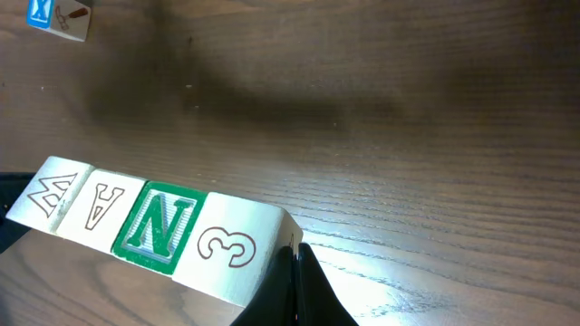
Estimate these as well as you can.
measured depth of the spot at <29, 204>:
12.0 cm
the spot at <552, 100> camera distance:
15.0 cm
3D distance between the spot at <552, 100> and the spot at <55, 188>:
23.8 cm
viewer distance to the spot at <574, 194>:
14.8 cm
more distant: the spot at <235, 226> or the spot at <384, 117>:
the spot at <384, 117>
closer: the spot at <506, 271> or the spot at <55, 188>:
the spot at <55, 188>
